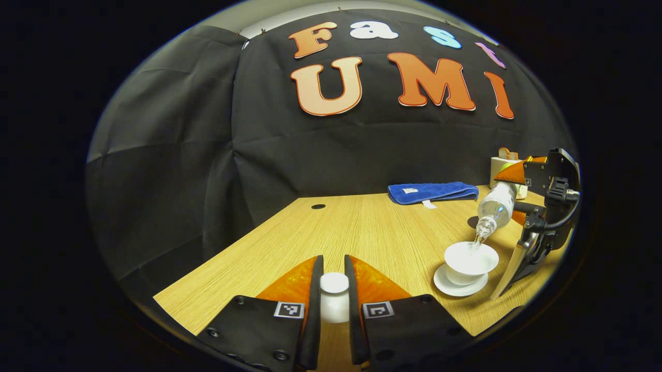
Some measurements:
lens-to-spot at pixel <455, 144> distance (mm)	537
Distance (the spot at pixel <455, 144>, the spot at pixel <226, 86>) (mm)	1077
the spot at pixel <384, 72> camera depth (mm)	505
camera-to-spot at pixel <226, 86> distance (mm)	512
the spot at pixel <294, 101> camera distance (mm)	625
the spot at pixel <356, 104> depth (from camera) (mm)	590
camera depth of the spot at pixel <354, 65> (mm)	518
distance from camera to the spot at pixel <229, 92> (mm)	543
